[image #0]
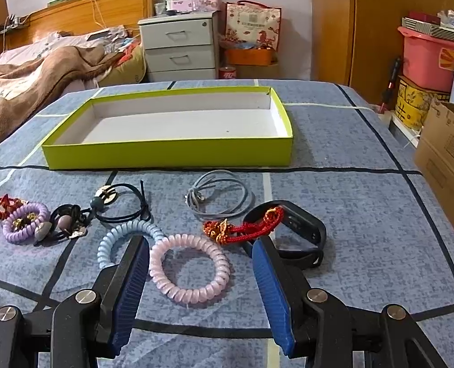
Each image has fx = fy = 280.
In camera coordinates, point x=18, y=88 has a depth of 89 cm.
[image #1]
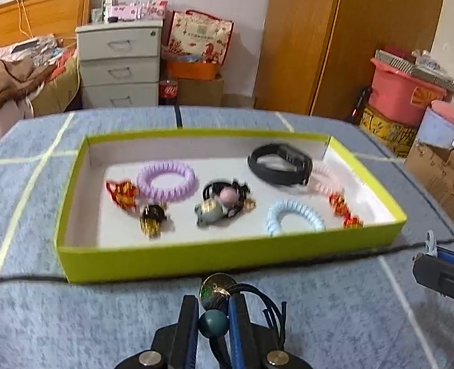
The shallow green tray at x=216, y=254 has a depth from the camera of 17 cm.
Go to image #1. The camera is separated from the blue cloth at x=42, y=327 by 12 cm.
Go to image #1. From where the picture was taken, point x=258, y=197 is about 25 cm away.
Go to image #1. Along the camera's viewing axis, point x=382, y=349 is 15 cm out.
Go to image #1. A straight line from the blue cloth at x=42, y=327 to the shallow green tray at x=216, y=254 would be 12 cm long.
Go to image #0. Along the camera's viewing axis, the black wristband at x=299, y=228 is 20 cm out.
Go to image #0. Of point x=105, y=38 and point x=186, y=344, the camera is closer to point x=186, y=344.
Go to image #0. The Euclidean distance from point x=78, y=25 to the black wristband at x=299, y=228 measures 209 cm.
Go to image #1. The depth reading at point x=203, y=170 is 28 cm.
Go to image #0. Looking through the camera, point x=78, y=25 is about 154 cm away.
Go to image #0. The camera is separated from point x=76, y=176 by 27 cm.
